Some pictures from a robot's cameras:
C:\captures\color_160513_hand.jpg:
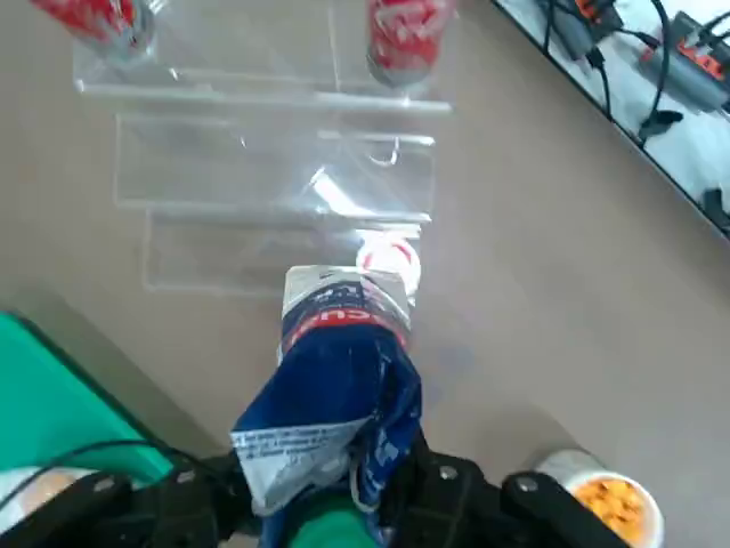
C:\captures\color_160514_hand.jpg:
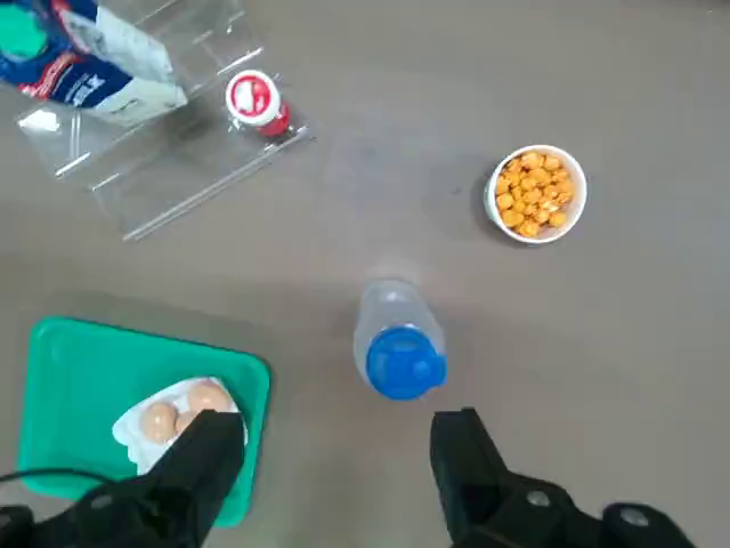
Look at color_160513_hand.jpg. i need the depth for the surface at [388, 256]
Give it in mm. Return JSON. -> {"value_mm": 379}
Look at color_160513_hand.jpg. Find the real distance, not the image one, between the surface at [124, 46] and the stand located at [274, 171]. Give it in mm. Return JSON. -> {"value_mm": 198}
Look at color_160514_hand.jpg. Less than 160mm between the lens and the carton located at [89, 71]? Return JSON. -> {"value": false}
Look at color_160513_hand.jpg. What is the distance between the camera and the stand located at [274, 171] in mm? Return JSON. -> {"value_mm": 483}
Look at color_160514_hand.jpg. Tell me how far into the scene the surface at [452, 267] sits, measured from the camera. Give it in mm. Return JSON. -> {"value_mm": 608}
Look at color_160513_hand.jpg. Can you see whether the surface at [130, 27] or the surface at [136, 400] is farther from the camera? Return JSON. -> {"value": "surface at [136, 400]"}
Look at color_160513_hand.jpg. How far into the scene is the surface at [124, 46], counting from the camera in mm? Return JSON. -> {"value_mm": 301}
